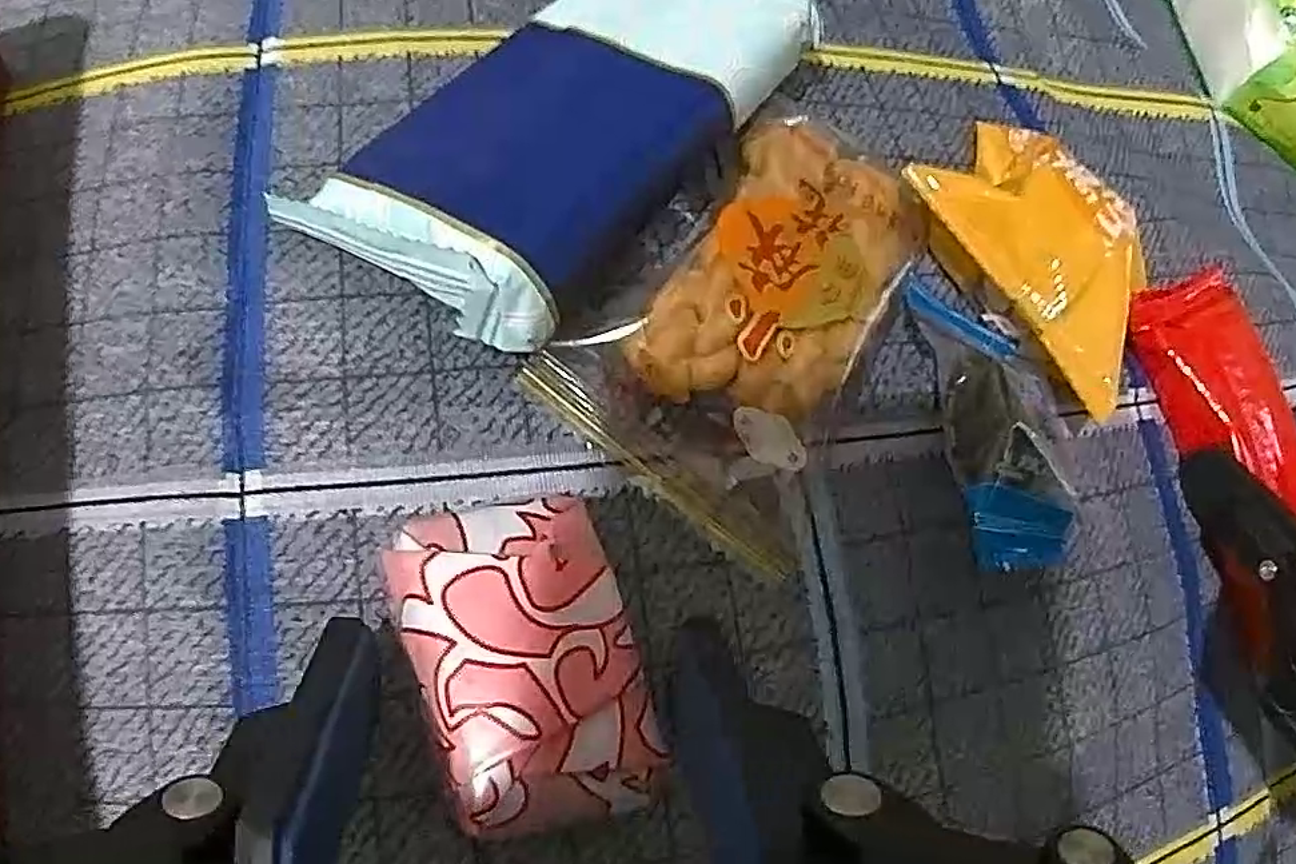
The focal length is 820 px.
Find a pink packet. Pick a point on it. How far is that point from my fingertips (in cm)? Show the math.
Where the fingertips would meet: pixel (526, 643), depth ~ 13.1 cm
Pink packet: pixel (526, 665), depth ~ 11.1 cm
Ahead = object depth - fingertip depth = 11.1 - 13.1 = -2.0 cm
Right of the fingertips ~ 0.0 cm
Down from the fingertips ~ -0.2 cm
Total distance = sqrt(ahead**2 + right**2 + down**2) = sqrt((-2.0)**2 + 0.0**2 + (-0.2)**2) = 2.0 cm
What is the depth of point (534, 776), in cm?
10.7
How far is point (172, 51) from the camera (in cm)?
17.5
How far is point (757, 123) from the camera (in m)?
0.158
